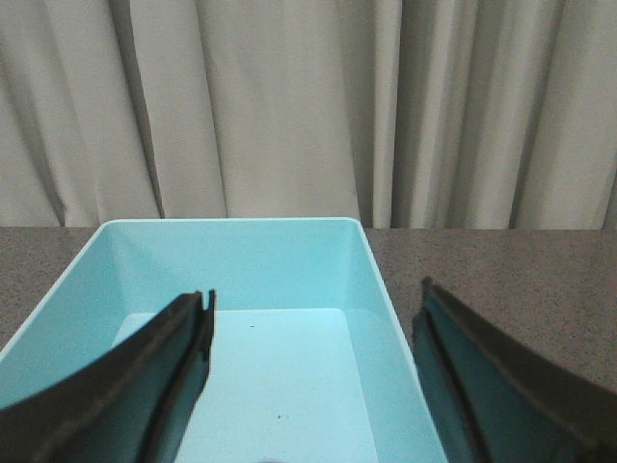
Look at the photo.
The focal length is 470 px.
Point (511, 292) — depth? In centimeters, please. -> 52.9 cm
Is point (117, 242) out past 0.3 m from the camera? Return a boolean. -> true
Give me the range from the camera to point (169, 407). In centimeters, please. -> 9.0 cm
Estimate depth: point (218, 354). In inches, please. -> 16.4 in
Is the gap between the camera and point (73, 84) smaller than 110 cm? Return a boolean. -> true
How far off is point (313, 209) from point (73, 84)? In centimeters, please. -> 33.0 cm
